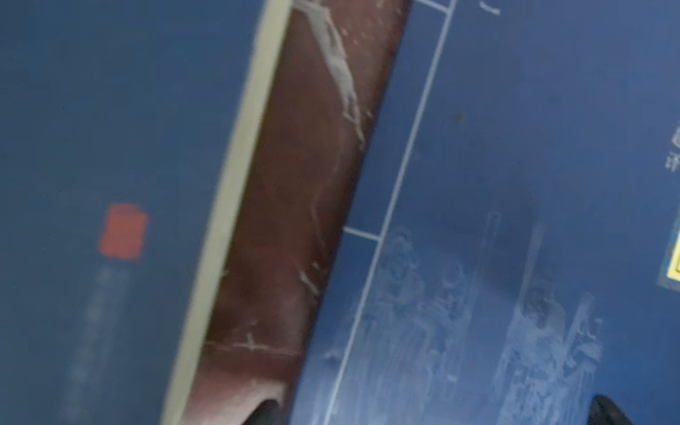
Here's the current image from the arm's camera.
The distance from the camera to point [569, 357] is 11.2cm.
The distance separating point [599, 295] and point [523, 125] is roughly 4.7cm.
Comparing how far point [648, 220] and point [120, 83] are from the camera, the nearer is point [120, 83].
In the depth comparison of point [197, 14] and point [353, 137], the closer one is point [197, 14].
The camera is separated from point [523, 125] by 9.9cm.
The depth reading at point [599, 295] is 10.8cm.
